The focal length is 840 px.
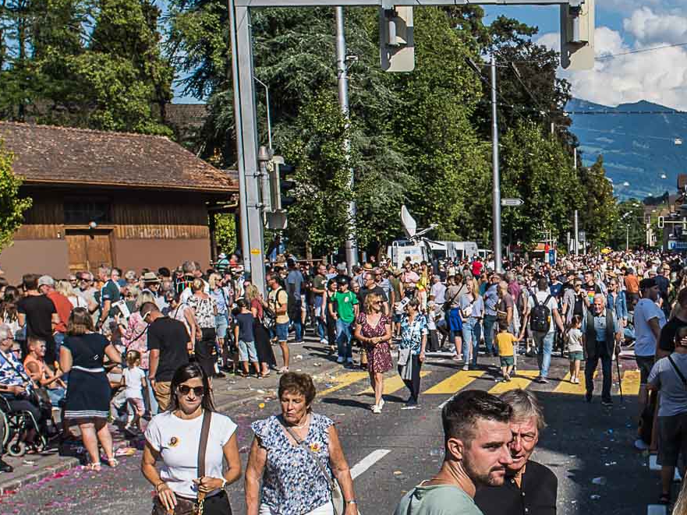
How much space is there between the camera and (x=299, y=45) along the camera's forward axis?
30273 mm

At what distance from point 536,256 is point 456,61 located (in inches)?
341

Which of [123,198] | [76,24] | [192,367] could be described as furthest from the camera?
[76,24]

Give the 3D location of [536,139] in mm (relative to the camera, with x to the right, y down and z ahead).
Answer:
(10069, -6167, 42562)

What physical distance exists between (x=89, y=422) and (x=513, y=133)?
3471cm

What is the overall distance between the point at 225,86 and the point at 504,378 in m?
22.8

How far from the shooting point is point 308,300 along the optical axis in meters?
21.3

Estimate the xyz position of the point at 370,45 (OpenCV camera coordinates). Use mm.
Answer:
(1121, -7684, 30725)

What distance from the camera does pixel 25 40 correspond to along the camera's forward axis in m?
51.0

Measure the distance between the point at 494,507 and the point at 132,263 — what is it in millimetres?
32240

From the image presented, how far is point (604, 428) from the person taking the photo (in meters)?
10.3

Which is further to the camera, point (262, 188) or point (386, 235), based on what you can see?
point (386, 235)

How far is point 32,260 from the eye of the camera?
3206 cm

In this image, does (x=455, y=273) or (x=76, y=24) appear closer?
(x=455, y=273)

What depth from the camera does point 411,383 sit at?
12.4m

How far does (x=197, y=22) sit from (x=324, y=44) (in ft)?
21.0

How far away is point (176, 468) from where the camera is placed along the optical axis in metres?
5.24

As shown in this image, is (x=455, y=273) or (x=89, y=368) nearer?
(x=89, y=368)

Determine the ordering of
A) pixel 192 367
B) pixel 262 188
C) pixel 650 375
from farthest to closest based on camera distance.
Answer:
pixel 262 188 → pixel 650 375 → pixel 192 367

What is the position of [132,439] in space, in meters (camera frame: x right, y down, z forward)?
(-2.40, 2.21, 11.50)

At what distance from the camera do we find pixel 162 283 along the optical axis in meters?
18.7

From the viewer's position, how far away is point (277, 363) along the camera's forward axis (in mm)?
16537

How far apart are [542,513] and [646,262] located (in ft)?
105
